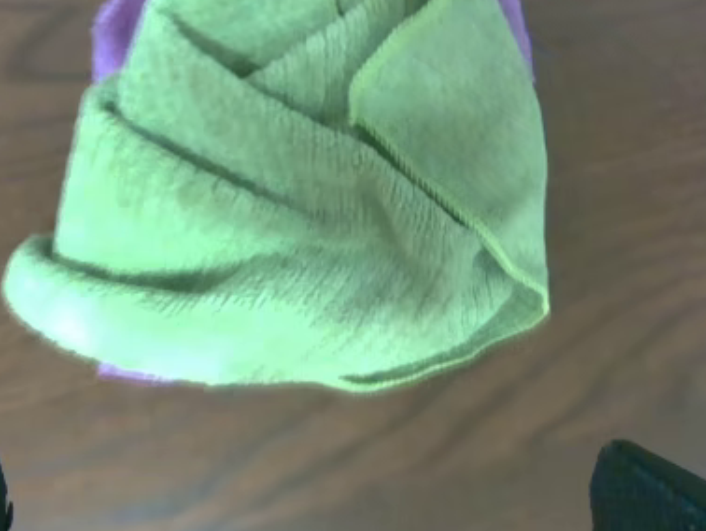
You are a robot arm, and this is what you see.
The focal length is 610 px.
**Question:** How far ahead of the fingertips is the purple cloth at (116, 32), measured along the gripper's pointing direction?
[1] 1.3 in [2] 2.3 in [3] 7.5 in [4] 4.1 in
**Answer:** [3] 7.5 in

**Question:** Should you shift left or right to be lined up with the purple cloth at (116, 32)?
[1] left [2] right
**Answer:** [1] left

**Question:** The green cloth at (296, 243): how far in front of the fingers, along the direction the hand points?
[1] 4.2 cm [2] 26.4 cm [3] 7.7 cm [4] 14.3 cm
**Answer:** [4] 14.3 cm

